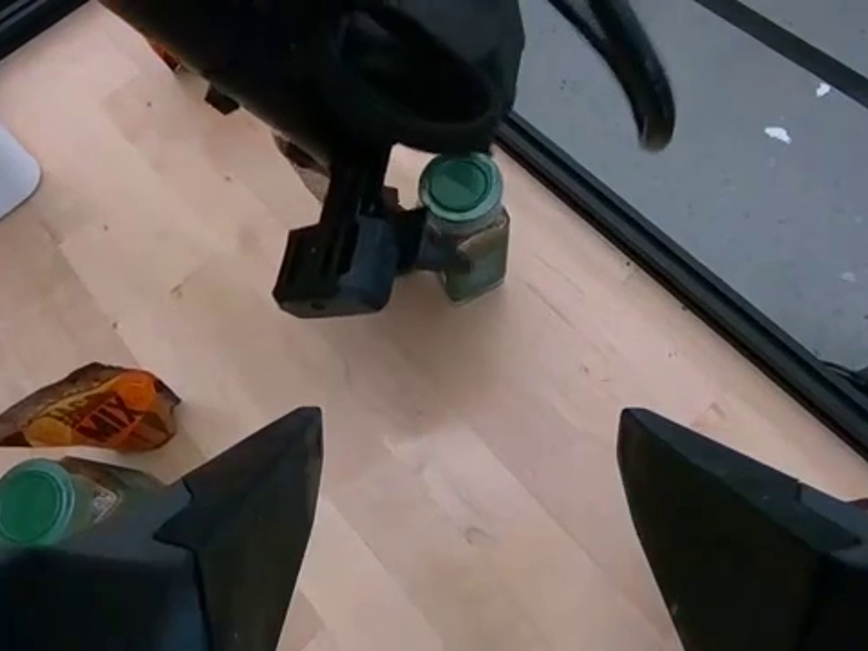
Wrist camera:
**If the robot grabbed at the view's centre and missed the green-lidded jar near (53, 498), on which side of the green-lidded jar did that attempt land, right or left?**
right

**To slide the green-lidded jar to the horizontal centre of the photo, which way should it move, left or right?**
right

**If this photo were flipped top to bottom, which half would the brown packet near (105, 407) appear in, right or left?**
left

